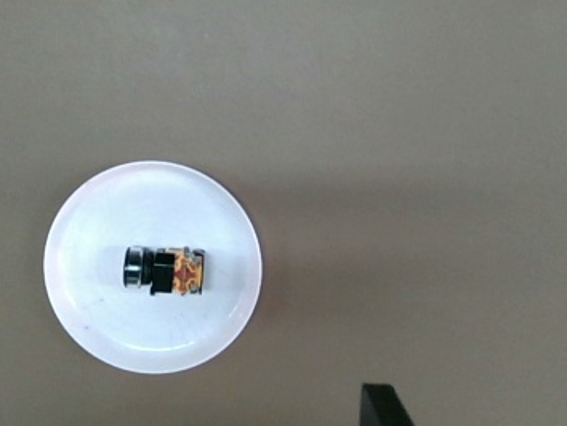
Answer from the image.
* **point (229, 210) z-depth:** 52.5cm
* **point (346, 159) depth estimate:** 53.9cm
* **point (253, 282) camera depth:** 53.3cm
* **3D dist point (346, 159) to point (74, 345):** 29.1cm
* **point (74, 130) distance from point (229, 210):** 15.1cm
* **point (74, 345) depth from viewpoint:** 54.6cm
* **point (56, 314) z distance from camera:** 52.1cm
